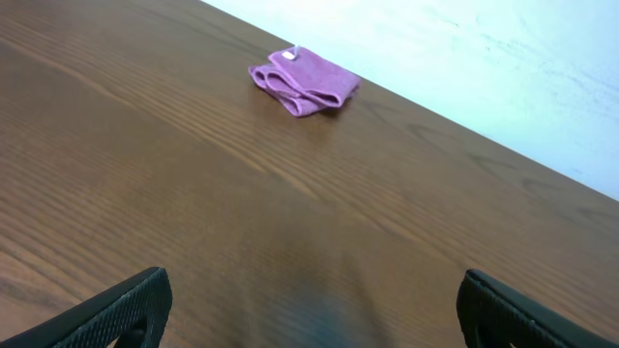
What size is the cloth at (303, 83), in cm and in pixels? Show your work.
True span ≈ 12.3 cm
Edge pixels: (265, 63), (342, 104)
Span in the image = √((342 − 265)² + (104 − 63)²) = 87 px
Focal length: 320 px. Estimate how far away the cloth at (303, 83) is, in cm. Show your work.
Depth = focal length × true span ÷ span in the image = 320 × 12.3 ÷ 87 = 45.2 cm
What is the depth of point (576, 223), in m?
0.470
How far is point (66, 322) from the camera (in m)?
0.061
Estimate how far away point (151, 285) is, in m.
0.086
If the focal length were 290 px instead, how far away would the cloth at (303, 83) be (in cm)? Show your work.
Depth = focal length × true span ÷ span in the image = 290 × 12.3 ÷ 87 = 41.0 cm
